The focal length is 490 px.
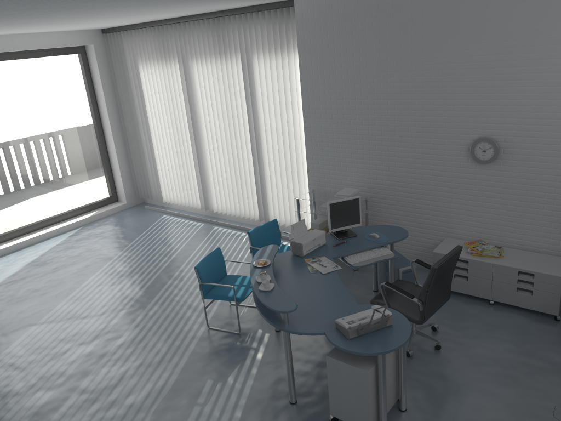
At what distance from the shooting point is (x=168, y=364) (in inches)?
180

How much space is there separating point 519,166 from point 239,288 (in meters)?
3.07

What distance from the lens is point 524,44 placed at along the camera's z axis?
4.47 metres

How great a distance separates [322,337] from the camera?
4.75m

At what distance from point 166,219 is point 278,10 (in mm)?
4070

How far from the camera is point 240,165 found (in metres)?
7.35

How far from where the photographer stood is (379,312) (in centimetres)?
360

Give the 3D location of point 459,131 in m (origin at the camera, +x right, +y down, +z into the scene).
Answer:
(1.88, -0.83, 5.09)

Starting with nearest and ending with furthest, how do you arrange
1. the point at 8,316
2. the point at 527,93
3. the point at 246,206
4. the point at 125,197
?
the point at 527,93 → the point at 8,316 → the point at 246,206 → the point at 125,197

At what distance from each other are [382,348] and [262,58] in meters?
4.51

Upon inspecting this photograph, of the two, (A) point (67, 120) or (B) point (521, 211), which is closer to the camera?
(B) point (521, 211)

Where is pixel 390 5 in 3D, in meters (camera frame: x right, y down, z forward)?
(1.16, -2.15, 5.12)

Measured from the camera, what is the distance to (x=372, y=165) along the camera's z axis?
5.87 metres

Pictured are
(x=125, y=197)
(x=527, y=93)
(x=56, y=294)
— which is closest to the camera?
(x=527, y=93)

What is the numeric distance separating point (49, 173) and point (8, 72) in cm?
171

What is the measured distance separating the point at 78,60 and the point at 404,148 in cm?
602

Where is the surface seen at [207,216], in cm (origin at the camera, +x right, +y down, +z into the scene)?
(-126, 11, 837)

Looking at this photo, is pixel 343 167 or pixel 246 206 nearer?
pixel 343 167

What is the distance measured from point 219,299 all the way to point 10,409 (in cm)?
203

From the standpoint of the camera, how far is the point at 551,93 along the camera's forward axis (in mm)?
4468

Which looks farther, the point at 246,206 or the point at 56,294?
the point at 246,206

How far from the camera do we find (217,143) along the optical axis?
7.46 metres

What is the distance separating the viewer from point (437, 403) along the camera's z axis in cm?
379
